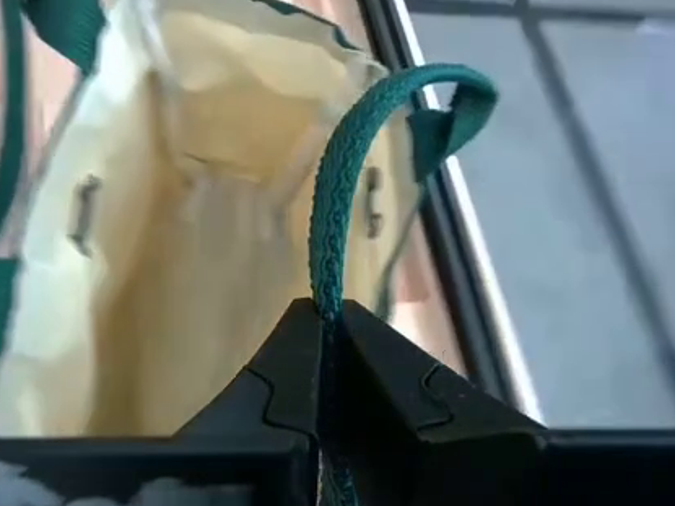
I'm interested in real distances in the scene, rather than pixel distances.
As the crow flies, point (573,396) to point (413,505) is 1.45 m.
The range from the camera to point (506,355) is 0.32 m.
Along the camera's viewing axis, point (413,505) is 0.06 m out.
Comparing point (400,64) with point (573,396), the object at greater depth is point (573,396).
As far as I can tell, point (524,204) is 1.54 m from the camera.
The picture puts point (565,383) at a depth of 1.37 m.
Measured from the camera, point (646,78) is 1.90 m away.
In the real scene, point (506,355) and point (400,64) are separated by 0.21 m, point to point.
